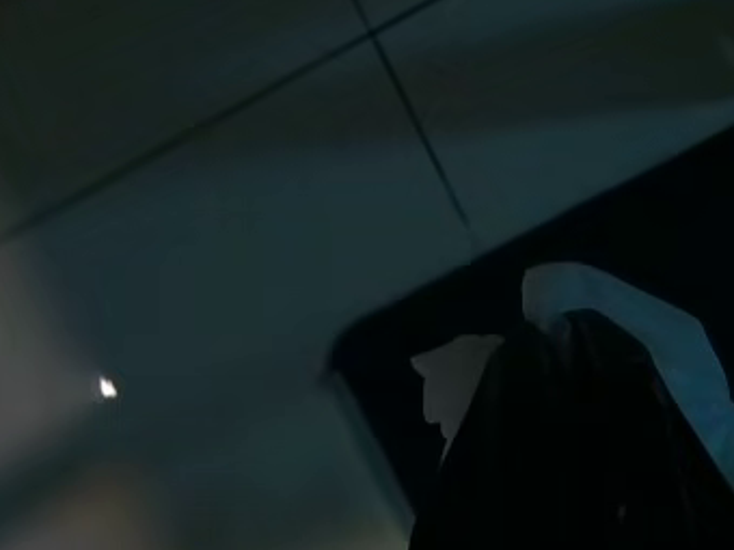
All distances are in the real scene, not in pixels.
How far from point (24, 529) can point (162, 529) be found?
131mm

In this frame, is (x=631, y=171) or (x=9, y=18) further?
(x=9, y=18)

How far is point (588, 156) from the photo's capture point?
2.101 ft

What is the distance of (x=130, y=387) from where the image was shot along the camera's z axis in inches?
30.39

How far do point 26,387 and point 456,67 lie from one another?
46.2 centimetres

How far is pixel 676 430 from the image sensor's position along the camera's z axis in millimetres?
75

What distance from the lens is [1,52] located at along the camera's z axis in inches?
32.25

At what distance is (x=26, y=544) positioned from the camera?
2.651ft

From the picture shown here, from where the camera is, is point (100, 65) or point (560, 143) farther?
point (100, 65)

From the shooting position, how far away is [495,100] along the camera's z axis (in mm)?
661

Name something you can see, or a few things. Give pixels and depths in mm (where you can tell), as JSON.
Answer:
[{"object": "white wrapper", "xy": [732, 445]}, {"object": "tiled floor", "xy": [214, 147], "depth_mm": 744}]

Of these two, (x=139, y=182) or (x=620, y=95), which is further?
(x=139, y=182)

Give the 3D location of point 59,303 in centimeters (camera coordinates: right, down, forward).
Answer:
(-26.1, 2.3, 79.3)

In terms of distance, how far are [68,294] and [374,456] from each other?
305mm

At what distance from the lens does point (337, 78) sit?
27.68 inches

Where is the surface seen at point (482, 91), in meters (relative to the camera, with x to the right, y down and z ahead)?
(0.090, -0.141, 0.664)

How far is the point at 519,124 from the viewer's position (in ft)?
2.152

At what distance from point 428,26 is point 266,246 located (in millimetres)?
218
